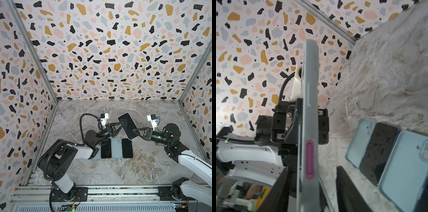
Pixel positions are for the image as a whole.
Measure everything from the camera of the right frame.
The Euclidean distance from the gripper fingertips to the light-blue case @ <360, 143> is 34.5 centimeters.
From the hand camera's perspective, the pink side button @ <310, 159> is offset from the gripper centerline by 2.8 centimeters up.
The sideways correction needed to align the end effector with the black phone @ <379, 152> is 17.9 centimeters right.
To face the pale grey phone case @ <309, 102> head-on, the hand should translate 0.1 centimeters left and 5.2 centimeters up.
To line the gripper up with the pink side button @ <310, 159>, it needs to move 0.1 centimeters left.
